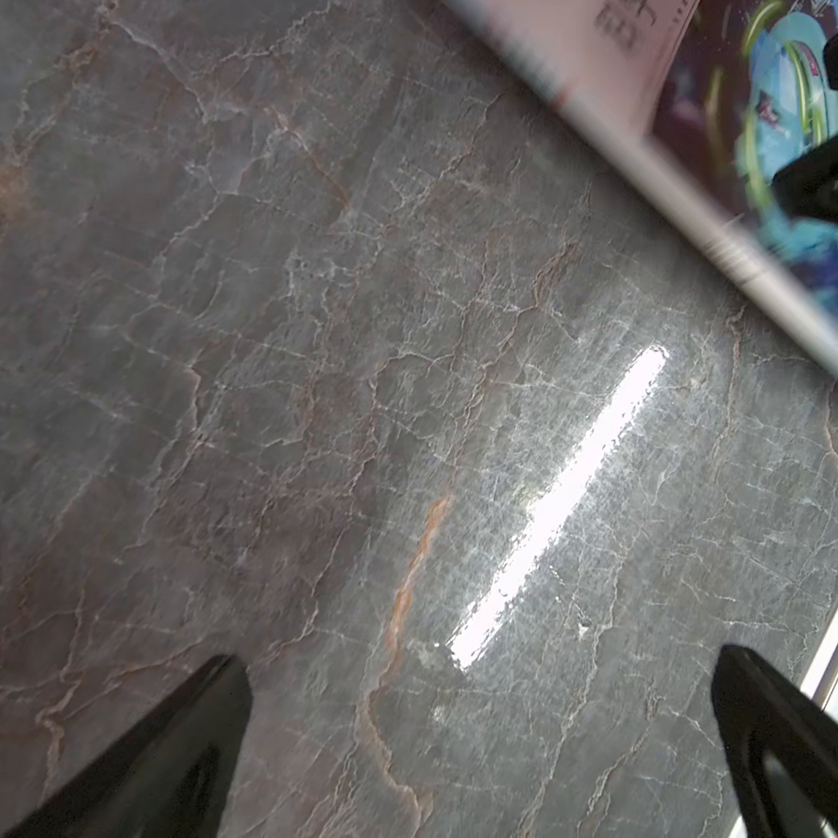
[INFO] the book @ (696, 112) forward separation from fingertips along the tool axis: 18.8 centimeters
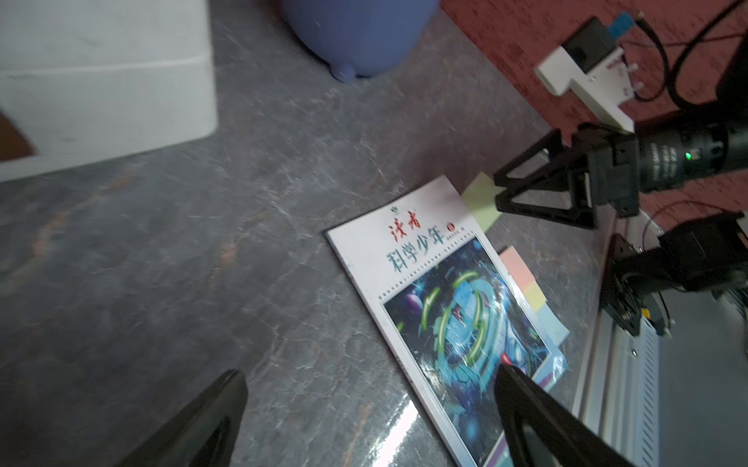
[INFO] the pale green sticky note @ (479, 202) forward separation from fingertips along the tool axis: 30.4 centimeters
